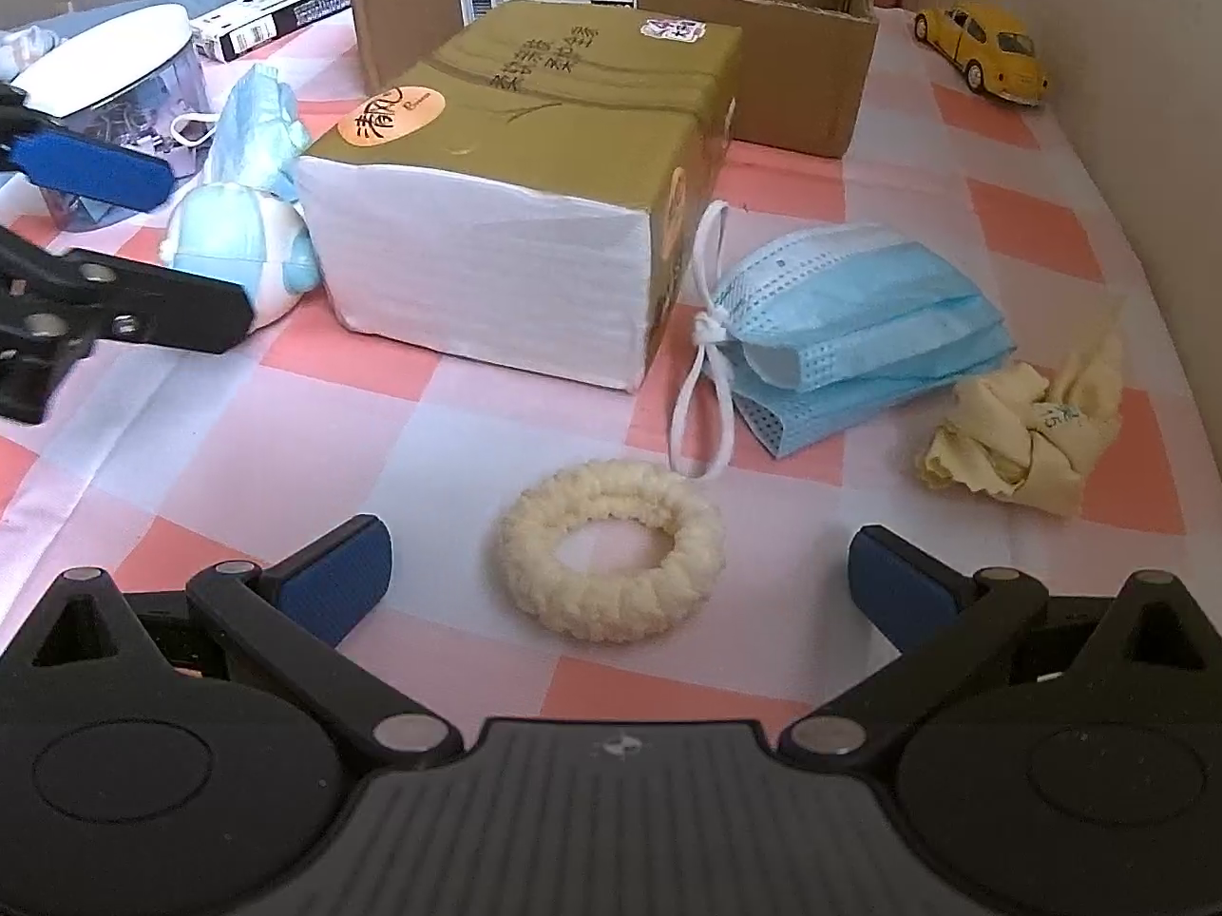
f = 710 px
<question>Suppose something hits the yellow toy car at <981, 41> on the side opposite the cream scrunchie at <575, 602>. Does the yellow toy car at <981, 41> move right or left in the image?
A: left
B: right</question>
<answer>A</answer>
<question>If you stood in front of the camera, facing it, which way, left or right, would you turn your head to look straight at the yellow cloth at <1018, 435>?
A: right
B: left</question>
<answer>B</answer>
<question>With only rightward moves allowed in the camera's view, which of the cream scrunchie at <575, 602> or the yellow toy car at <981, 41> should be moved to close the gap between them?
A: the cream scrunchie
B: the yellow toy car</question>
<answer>A</answer>
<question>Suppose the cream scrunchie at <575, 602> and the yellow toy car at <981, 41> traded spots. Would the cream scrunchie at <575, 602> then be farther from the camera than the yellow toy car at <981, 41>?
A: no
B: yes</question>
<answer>B</answer>
